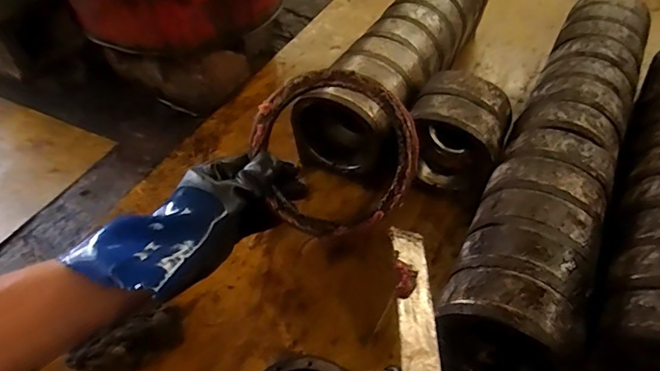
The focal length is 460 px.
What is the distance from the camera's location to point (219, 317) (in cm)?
93.6

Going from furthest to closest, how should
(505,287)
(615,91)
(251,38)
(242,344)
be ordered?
(251,38), (615,91), (242,344), (505,287)

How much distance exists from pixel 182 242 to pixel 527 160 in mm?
699

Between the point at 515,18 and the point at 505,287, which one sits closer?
the point at 505,287

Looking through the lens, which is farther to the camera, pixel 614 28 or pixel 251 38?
pixel 251 38

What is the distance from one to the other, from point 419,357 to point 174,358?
2.099ft

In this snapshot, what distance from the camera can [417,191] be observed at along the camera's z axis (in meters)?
1.12

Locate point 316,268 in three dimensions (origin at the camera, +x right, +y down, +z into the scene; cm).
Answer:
(-2.8, 18.0, 99.8)

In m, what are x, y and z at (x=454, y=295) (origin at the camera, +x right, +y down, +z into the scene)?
(0.200, 0.176, 0.725)

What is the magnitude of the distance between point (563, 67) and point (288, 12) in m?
0.96

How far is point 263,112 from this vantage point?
45.2 centimetres

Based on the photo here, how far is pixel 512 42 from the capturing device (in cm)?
155.5

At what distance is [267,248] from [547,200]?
590 millimetres

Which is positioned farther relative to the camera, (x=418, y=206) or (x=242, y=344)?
(x=418, y=206)

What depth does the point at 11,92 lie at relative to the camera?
1.34 m

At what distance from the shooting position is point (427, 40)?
1174mm

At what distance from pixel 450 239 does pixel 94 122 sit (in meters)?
0.99

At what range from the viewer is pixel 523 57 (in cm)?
147.9

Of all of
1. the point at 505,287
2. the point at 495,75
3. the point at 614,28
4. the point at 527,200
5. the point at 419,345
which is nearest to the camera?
the point at 419,345

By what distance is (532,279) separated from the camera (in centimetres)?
68.3

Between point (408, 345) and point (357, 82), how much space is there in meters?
0.24

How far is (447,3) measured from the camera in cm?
125.6

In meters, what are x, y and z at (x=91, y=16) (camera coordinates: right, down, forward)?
(-0.549, -0.389, 1.122)
